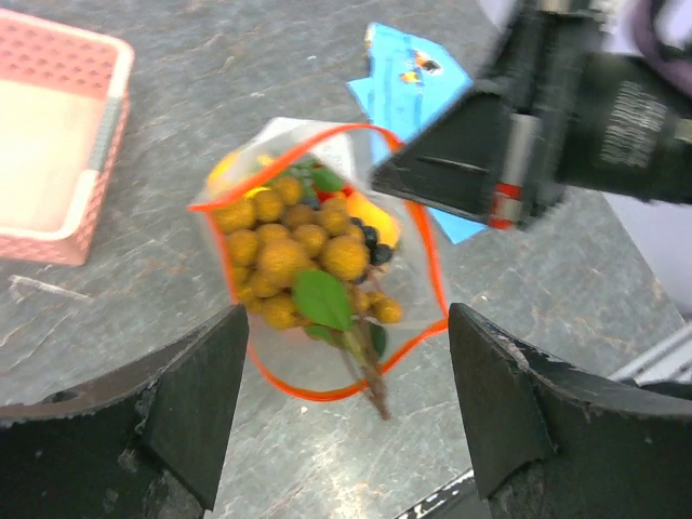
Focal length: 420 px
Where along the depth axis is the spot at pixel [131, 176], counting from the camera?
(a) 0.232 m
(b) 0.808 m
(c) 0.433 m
(c) 0.433 m
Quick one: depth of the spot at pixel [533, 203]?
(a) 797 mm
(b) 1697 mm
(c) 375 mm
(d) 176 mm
(d) 176 mm
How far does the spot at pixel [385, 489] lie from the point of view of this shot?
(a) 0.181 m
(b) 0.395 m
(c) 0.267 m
(b) 0.395 m
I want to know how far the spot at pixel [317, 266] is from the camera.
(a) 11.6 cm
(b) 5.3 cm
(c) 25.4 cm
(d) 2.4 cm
(c) 25.4 cm
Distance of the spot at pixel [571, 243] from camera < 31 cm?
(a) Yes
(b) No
(b) No
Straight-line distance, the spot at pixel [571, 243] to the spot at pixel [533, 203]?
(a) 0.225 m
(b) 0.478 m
(b) 0.478 m
